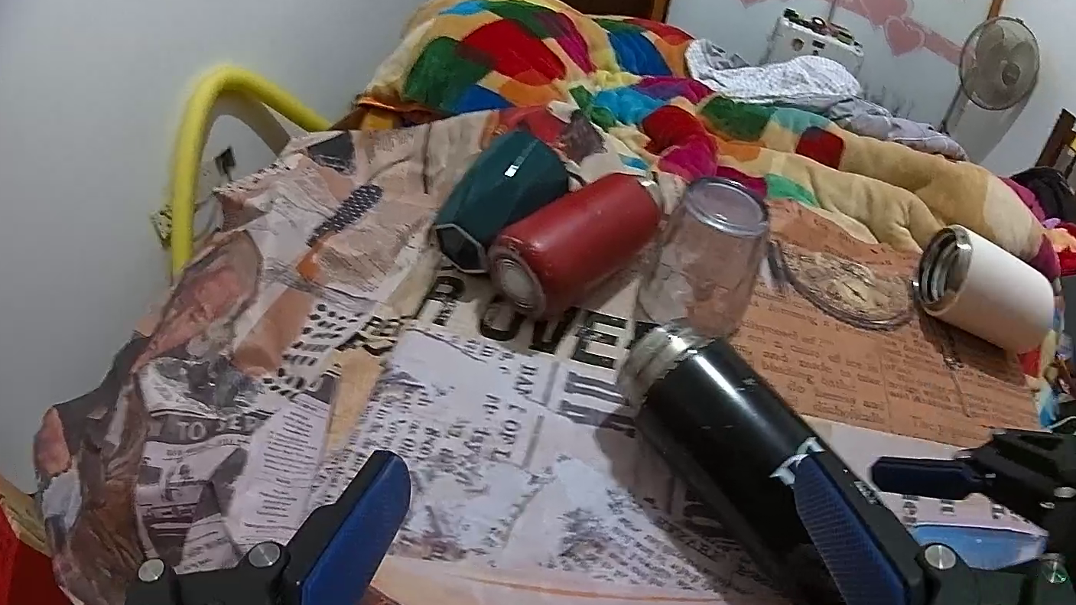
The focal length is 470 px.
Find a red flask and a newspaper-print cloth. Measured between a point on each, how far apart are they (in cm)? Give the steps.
Red flask: at (570, 252), depth ≈ 27.0 cm
Newspaper-print cloth: at (479, 443), depth ≈ 23.5 cm
Difference in the image plane ≈ 11.4 cm
Depth difference = 27.0 − 23.5 = 3.5 cm
Distance = √(difference in the image plane² + depth difference²) = √(11.4² + 3.5²) = 11.9 cm
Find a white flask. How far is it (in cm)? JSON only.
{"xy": [991, 291], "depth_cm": 28.7}
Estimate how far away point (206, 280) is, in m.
0.34
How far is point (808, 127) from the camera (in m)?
0.72
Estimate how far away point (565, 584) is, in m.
0.19
